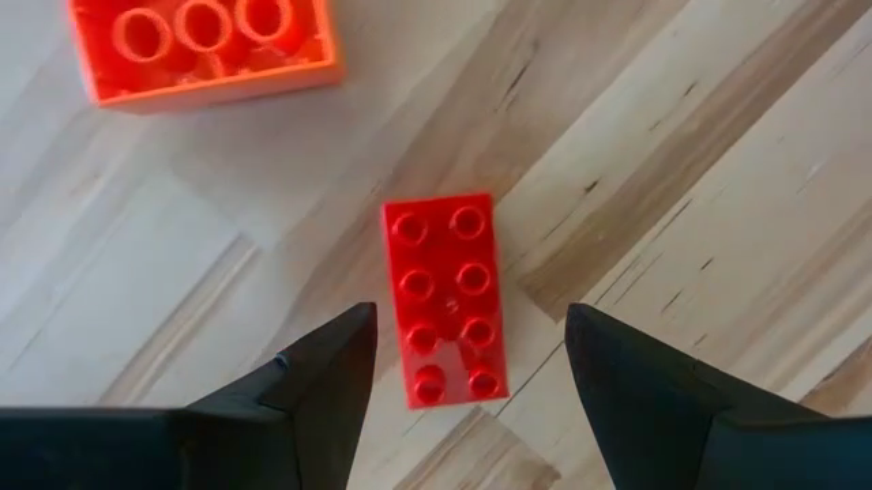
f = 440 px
Tell me the along-axis distance from the gripper's tips to the red two-by-four studded block at (440, 240).
Roughly 2 cm ahead of the tips.
What is the projected distance from the fingertips to the orange block at (177, 53) along the approach direction?
It's 3 cm.
how do i move the hand so it points straight at the orange block at (177, 53), left/right and up/down
8 cm to the left and 6 cm up in the tool frame.
